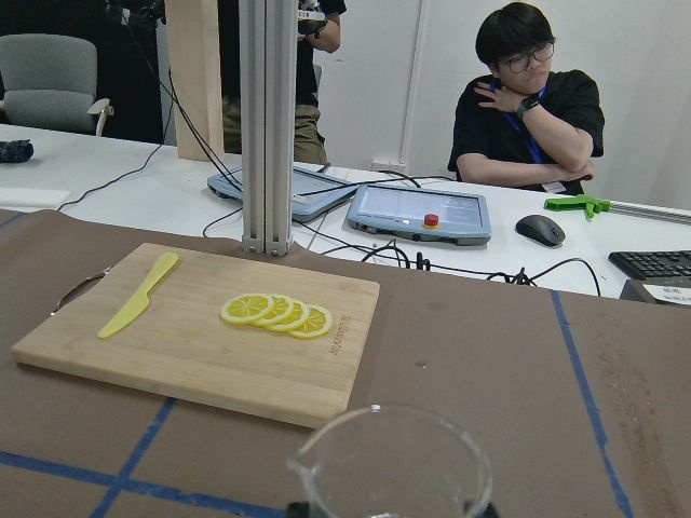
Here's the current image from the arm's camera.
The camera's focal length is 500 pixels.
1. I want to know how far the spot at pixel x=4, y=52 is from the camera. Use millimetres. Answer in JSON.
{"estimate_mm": 2280}
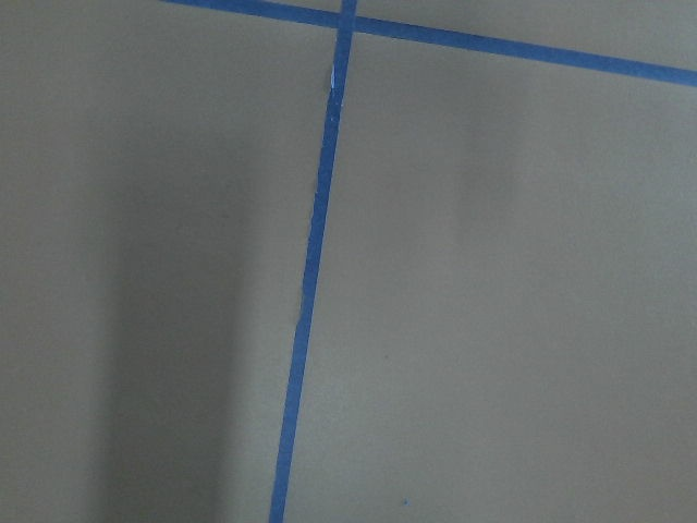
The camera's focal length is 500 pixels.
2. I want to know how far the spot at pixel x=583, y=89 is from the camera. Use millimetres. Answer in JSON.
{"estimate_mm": 344}
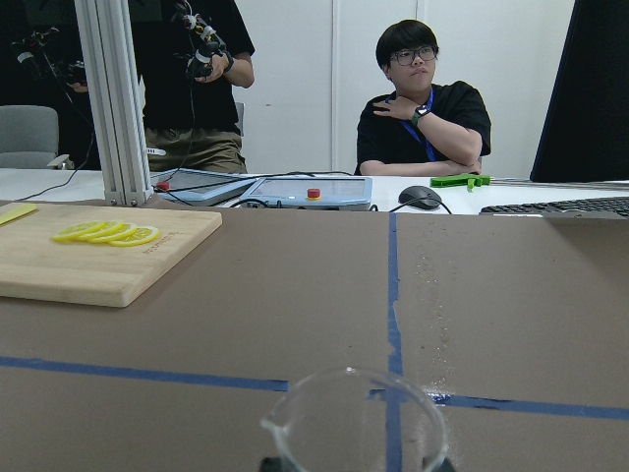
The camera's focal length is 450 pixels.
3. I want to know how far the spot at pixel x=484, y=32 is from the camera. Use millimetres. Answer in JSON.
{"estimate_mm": 2276}
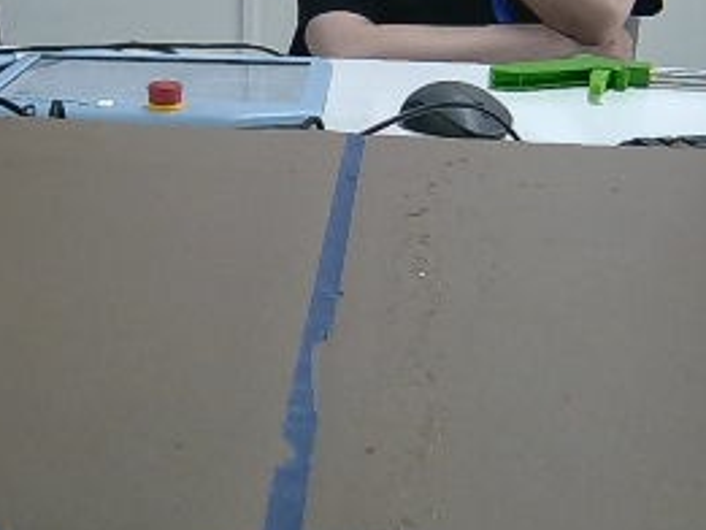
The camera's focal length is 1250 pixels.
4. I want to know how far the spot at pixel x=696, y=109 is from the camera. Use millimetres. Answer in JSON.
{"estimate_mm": 1187}
